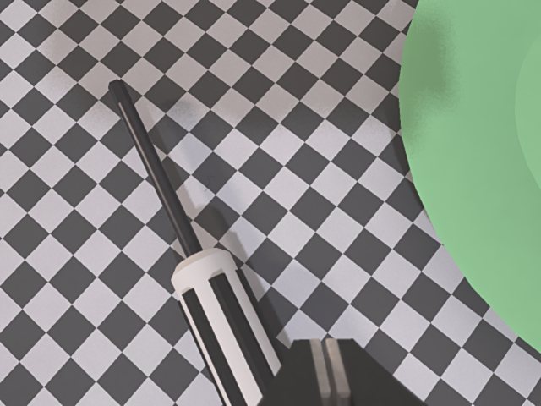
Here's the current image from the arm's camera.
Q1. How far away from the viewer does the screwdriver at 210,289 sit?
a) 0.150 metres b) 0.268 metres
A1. a)

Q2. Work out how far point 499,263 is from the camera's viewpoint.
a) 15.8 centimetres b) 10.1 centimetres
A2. a)

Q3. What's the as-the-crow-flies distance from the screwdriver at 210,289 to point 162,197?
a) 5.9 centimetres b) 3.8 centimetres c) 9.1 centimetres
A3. b)

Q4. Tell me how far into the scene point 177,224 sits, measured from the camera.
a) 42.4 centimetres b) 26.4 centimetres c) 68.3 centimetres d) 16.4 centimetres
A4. d)

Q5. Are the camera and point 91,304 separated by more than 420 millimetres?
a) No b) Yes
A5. a)

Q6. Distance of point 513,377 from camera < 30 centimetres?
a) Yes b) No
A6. a)

